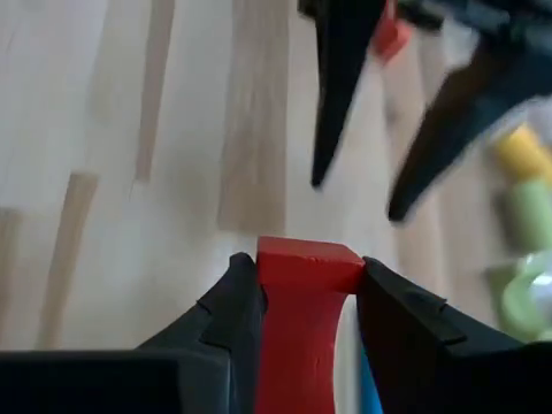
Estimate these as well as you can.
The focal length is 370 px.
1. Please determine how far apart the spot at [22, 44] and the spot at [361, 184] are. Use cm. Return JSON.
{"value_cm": 24.0}
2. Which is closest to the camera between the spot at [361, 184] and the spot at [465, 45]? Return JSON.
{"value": "spot at [361, 184]"}
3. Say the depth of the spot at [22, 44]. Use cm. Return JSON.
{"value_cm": 22.2}
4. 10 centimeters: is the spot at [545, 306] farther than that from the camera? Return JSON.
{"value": true}
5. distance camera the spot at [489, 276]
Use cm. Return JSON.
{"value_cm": 29.5}
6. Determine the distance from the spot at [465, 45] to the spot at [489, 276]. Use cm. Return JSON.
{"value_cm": 23.2}
